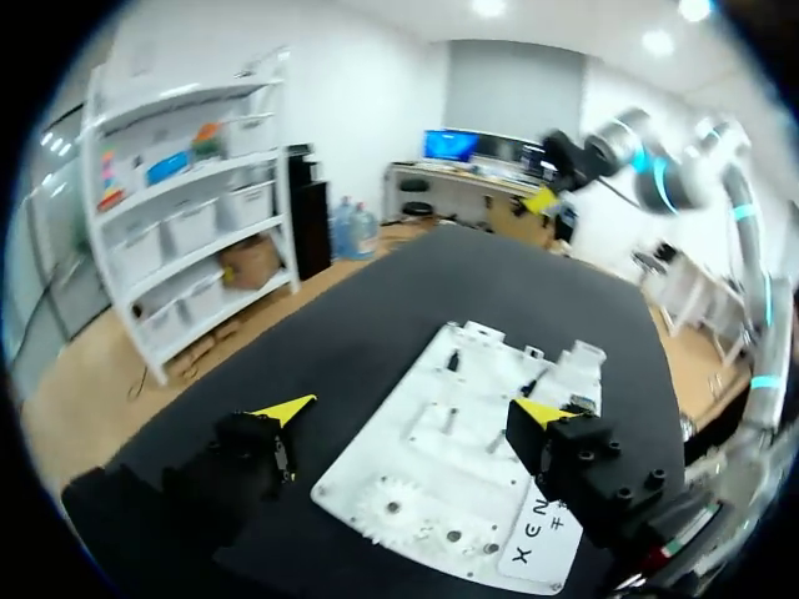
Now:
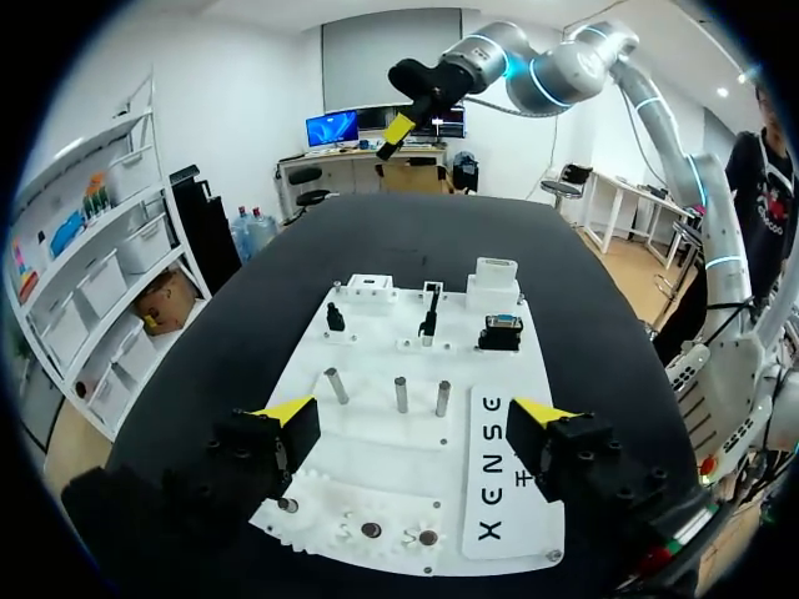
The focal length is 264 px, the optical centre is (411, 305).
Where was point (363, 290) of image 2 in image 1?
[477, 339]
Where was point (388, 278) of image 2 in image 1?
[500, 335]
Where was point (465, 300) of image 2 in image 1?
[555, 371]
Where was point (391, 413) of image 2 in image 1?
[480, 451]
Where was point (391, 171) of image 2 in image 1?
[498, 207]
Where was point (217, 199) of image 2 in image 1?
[324, 183]
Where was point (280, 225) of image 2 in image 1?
[379, 224]
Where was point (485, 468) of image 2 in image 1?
[534, 509]
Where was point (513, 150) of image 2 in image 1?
[614, 212]
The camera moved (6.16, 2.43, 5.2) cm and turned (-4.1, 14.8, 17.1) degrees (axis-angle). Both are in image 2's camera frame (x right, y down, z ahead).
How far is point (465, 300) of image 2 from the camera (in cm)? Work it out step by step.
Same point in image 1: (555, 371)
Lens distortion: too large to triangulate
Depth: about 31.5 cm
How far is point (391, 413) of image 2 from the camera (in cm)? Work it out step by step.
Same point in image 1: (480, 451)
Lens distortion: too large to triangulate
Depth: about 19.7 cm
